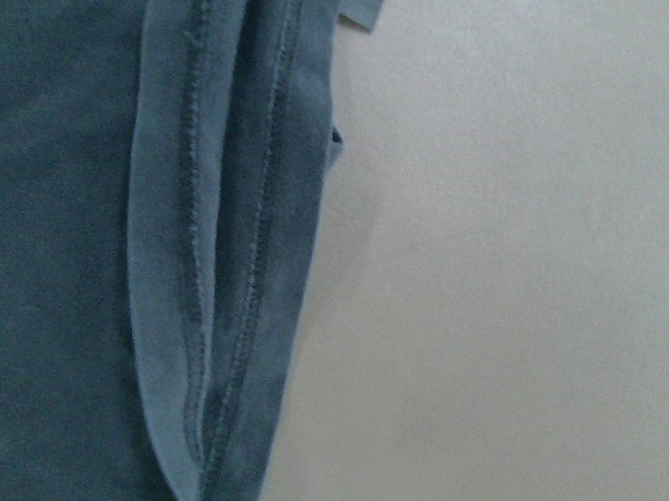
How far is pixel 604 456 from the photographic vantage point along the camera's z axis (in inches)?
8.05

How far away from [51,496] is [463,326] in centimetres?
16.0

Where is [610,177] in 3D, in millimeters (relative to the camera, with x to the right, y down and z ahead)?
(112, -29, 206)

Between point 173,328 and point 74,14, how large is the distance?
0.117 meters

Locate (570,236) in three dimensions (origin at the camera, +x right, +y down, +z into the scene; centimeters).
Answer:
(9.4, -0.6, 20.4)

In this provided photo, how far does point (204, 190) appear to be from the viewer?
0.182 m

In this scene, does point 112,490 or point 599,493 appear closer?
point 112,490

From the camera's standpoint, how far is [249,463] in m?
0.183

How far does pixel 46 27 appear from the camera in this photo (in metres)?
0.181

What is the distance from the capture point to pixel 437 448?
19.6 centimetres

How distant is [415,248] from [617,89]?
4.21 inches

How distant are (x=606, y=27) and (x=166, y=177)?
0.184m

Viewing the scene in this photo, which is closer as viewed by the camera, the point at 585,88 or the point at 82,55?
the point at 82,55

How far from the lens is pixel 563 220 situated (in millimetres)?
203

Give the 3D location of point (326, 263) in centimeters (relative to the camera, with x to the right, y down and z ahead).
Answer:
(-0.3, 0.5, 19.1)

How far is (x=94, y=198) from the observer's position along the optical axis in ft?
0.603

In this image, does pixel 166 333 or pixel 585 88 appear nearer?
pixel 166 333

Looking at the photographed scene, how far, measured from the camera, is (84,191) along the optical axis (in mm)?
183

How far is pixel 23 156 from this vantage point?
180 mm

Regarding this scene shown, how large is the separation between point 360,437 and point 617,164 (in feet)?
0.489

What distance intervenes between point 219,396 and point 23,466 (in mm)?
72
